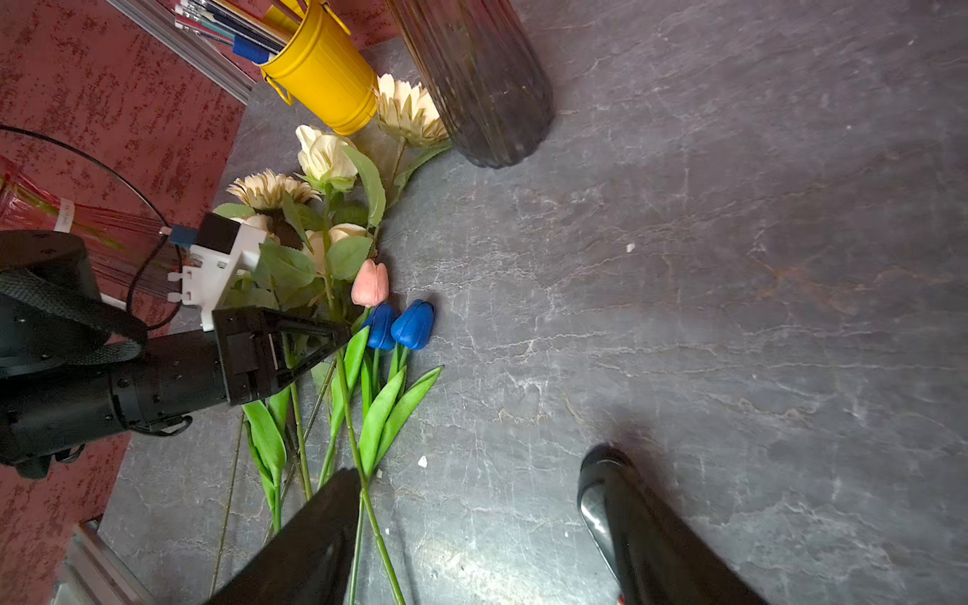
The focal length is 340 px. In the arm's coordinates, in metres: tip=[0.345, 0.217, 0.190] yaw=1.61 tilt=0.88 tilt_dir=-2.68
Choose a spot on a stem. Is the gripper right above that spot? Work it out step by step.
Stem: at (341, 370)
Where the gripper would land: (587, 446)
Error right in the image ≈ -0.212 m
Error up in the image ≈ 0.054 m
Image right, in the arm's axes = (cos(yaw), sin(yaw)) = (cos(1.61), sin(1.61)) = (-0.039, 0.999)
Image up, in the arm's axes = (-sin(yaw), cos(yaw)) = (-0.999, -0.039)
Move = error right * image right + error up * image up = -0.212 * (-0.039, 0.999) + 0.054 * (-0.999, -0.039) = (-0.046, -0.214) m
Goal = tip + move = (0.345, 0.217) + (-0.046, -0.214) = (0.299, 0.003) m
Distance to move = sqrt((-0.046)^2 + (-0.214)^2) = 0.219 m
Lined up (within 0.02 m)? 0.219 >= 0.02, so no
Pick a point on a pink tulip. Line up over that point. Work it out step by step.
Pink tulip: at (371, 286)
Where the gripper would land: (587, 446)
Error right in the image ≈ -0.191 m
Error up in the image ≈ 0.132 m
Image right, in the arm's axes = (cos(yaw), sin(yaw)) = (cos(1.61), sin(1.61)) = (-0.039, 0.999)
Image up, in the arm's axes = (-sin(yaw), cos(yaw)) = (-0.999, -0.039)
Move = error right * image right + error up * image up = -0.191 * (-0.039, 0.999) + 0.132 * (-0.999, -0.039) = (-0.124, -0.196) m
Goal = tip + move = (0.345, 0.217) + (-0.124, -0.196) = (0.221, 0.021) m
Distance to move = sqrt((-0.124)^2 + (-0.196)^2) = 0.232 m
Lined up before the move (within 0.02 m)? 0.232 >= 0.02, so no
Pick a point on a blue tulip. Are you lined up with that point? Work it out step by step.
Blue tulip: at (411, 328)
Where the gripper would land: (587, 446)
Error right in the image ≈ -0.139 m
Error up in the image ≈ 0.087 m
Image right, in the arm's axes = (cos(yaw), sin(yaw)) = (cos(1.61), sin(1.61)) = (-0.039, 0.999)
Image up, in the arm's axes = (-sin(yaw), cos(yaw)) = (-0.999, -0.039)
Move = error right * image right + error up * image up = -0.139 * (-0.039, 0.999) + 0.087 * (-0.999, -0.039) = (-0.081, -0.142) m
Goal = tip + move = (0.345, 0.217) + (-0.081, -0.142) = (0.264, 0.075) m
Distance to move = sqrt((-0.081)^2 + (-0.142)^2) = 0.163 m
Lined up (within 0.02 m)? 0.163 >= 0.02, so no
